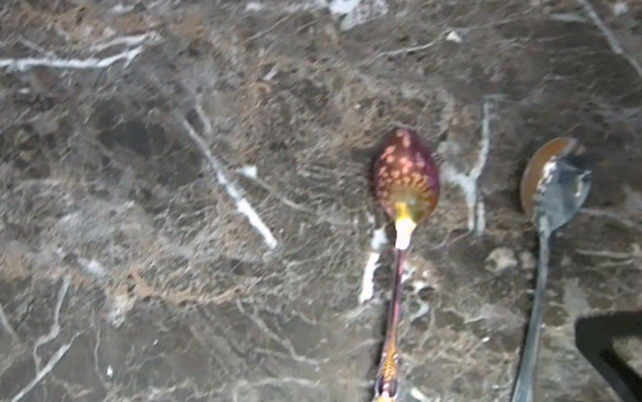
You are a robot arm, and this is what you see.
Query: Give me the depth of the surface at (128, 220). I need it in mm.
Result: Depth: 249 mm.
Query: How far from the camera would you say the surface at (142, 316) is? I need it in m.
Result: It's about 0.243 m away.
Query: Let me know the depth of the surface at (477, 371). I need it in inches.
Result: 10.9 in from the camera.
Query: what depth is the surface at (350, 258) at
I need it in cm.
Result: 27.3 cm.
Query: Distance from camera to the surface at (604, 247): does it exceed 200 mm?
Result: Yes.
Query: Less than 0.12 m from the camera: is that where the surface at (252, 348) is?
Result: No.
